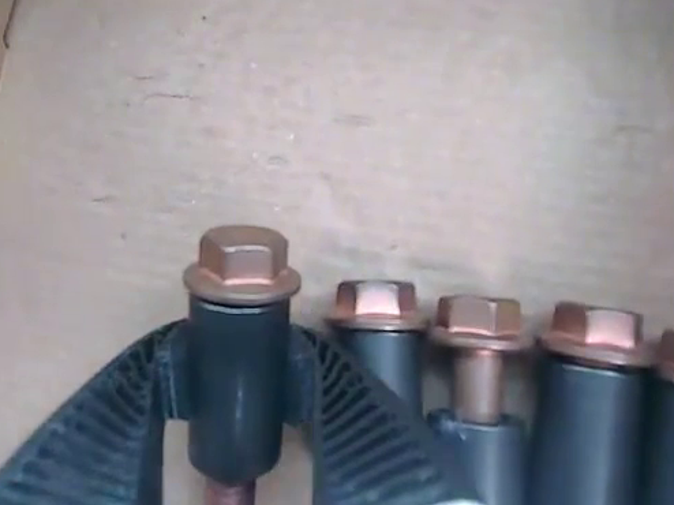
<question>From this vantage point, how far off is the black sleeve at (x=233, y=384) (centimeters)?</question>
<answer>The depth is 11.1 cm.</answer>
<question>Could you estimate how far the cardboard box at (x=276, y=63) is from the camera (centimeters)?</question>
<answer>Estimated at 16.2 cm.</answer>
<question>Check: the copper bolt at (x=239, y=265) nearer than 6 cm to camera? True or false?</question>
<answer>False.</answer>
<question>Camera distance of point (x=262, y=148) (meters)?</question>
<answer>Point (x=262, y=148) sits about 0.161 m away.</answer>
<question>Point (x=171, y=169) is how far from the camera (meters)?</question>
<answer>0.163 m.</answer>
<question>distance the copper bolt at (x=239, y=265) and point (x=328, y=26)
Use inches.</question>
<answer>Around 3.2 in.</answer>
